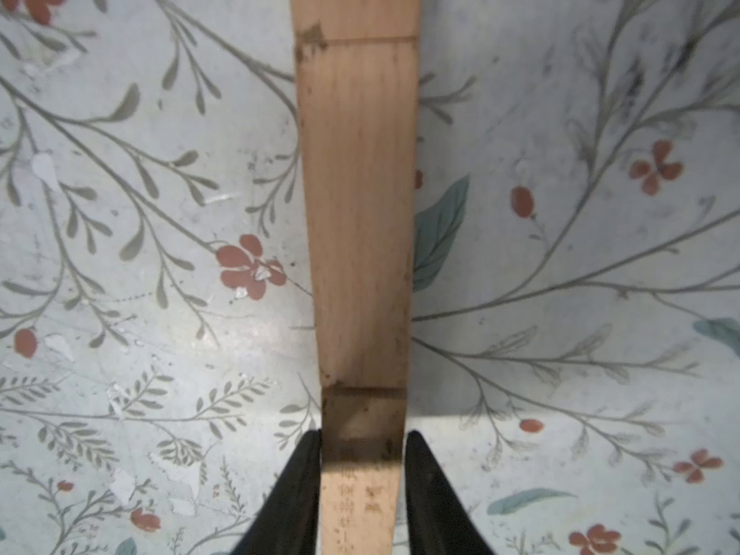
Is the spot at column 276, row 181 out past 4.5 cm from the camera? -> Yes.
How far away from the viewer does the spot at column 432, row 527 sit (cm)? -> 6.2 cm.
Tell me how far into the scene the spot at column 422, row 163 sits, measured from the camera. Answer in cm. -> 7.9 cm.
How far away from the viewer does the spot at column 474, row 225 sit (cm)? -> 8.5 cm.
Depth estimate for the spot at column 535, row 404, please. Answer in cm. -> 10.5 cm.
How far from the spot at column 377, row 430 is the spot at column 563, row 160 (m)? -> 0.083 m.
